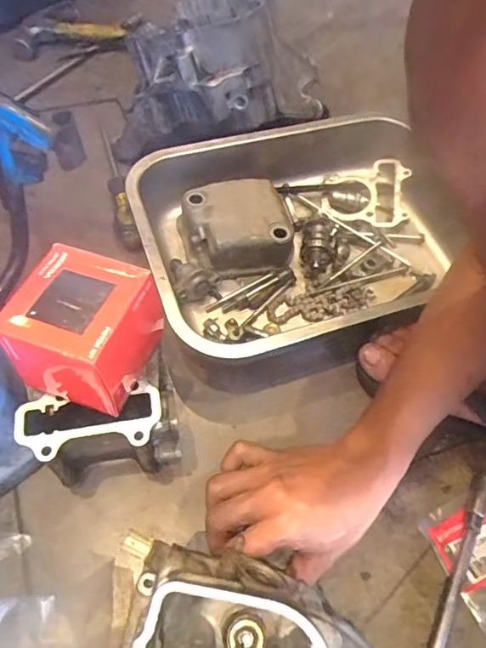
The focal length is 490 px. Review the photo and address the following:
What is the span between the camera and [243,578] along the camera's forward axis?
0.983 ft

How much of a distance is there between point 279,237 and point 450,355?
21.6 cm

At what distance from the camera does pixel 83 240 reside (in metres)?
0.585

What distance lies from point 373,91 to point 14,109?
0.542 meters

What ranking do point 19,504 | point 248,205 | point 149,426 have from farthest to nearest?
1. point 248,205
2. point 19,504
3. point 149,426

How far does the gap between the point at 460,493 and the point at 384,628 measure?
0.410 ft

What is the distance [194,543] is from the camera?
38.2 cm

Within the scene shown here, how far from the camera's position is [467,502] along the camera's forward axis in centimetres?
41.1

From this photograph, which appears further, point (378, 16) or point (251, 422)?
point (378, 16)

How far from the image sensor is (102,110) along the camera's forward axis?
736 millimetres

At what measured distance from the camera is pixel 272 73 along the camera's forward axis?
0.549 meters

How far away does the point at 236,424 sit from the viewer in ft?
1.450

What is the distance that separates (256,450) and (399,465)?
0.107 m

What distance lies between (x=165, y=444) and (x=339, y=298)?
0.244 meters

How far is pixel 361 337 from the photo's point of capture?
484mm

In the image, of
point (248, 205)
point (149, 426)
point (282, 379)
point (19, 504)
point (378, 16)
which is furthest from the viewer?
point (378, 16)

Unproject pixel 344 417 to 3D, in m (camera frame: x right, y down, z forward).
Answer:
(0.094, 0.086, 0.457)

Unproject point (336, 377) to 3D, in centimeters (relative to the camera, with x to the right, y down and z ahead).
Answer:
(8.9, 5.1, 47.4)

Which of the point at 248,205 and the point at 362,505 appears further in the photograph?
the point at 248,205

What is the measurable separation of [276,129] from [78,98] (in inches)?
13.63

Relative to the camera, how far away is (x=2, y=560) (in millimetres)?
371

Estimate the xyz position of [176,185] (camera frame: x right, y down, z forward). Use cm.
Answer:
(-7.5, -15.4, 55.1)

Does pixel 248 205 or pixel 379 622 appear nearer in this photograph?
pixel 379 622
